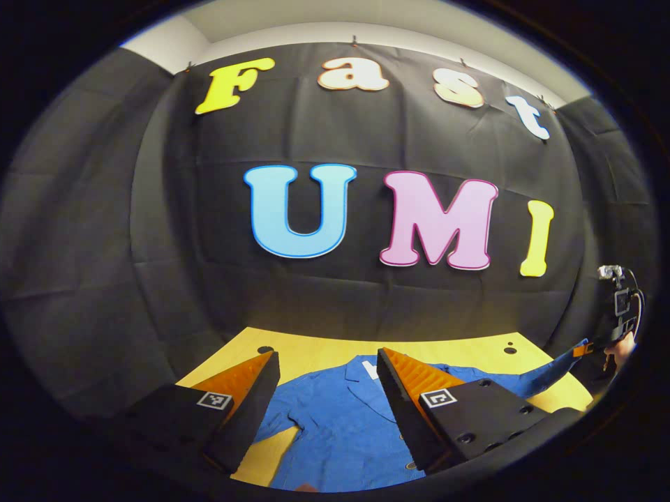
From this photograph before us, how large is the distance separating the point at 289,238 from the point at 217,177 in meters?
0.345

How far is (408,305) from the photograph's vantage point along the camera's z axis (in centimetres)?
67.2

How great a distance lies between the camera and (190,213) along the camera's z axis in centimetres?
65.4

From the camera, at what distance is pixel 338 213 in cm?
62.6

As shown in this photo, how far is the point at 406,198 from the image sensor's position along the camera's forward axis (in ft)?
1.953

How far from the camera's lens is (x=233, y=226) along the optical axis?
25.92 inches

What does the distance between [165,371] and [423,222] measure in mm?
1054

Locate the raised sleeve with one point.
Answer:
[542, 373]

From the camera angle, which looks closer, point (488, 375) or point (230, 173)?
point (488, 375)

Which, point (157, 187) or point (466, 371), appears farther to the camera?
point (157, 187)

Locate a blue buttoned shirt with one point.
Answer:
(354, 425)

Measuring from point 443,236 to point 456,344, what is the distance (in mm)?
404

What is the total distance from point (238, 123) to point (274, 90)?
0.183m

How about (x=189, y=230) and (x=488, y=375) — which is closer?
(x=488, y=375)

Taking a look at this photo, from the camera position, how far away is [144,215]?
1.865 ft

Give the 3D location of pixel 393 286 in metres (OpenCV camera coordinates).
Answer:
(0.183, 0.125, 0.663)

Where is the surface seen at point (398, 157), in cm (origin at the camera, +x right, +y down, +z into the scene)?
(18.6, -30.8, 57.6)

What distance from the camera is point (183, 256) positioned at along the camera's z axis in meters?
0.684

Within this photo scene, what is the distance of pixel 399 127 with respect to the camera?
1.809ft

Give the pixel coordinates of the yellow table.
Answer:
(312,345)
